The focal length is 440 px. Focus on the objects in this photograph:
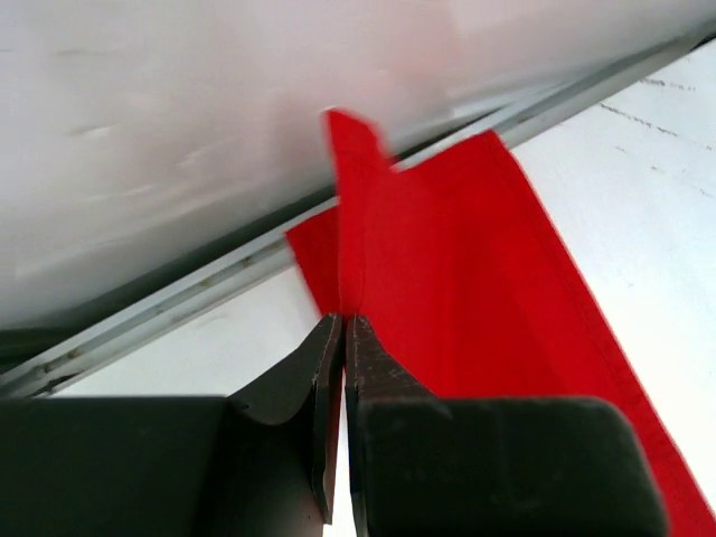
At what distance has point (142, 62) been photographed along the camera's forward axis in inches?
6.22

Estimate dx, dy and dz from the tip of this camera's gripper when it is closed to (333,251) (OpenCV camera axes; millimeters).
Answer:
(-15, -34, 183)

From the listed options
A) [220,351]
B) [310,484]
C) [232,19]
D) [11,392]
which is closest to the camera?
[310,484]

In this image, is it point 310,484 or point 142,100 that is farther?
point 142,100

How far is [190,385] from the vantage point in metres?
0.34

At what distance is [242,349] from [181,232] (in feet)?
0.35

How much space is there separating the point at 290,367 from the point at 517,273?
0.25m

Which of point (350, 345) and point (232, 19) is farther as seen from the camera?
point (232, 19)

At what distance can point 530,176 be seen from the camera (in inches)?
12.67

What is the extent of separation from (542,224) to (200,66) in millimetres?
245

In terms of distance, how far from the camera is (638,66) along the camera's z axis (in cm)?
33.0

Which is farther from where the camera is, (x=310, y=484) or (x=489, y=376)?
(x=489, y=376)

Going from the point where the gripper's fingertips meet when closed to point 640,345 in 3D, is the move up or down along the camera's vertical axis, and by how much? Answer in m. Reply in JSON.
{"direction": "down", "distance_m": 0.033}

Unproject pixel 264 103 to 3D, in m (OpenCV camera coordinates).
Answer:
(-0.048, -0.085, 0.217)

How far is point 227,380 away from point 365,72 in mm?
238

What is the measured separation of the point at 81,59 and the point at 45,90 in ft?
0.06

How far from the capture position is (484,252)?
1.042ft

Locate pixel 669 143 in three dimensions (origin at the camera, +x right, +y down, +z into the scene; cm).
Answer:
(22.3, -9.5, 31.3)

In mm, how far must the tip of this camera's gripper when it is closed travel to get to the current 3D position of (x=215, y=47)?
116

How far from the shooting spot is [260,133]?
24.7 cm

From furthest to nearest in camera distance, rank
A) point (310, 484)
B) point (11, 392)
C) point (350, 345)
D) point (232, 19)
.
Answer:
point (11, 392) > point (232, 19) > point (350, 345) > point (310, 484)

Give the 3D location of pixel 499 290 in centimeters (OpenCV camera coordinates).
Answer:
(9.9, 1.1, 31.4)

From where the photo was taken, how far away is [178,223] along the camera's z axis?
328mm

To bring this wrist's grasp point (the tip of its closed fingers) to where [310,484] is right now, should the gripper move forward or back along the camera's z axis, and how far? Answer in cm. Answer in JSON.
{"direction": "back", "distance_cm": 8.1}

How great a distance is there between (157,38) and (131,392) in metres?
0.28

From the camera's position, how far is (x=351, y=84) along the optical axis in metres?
0.23

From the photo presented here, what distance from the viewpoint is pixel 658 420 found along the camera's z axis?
293 millimetres
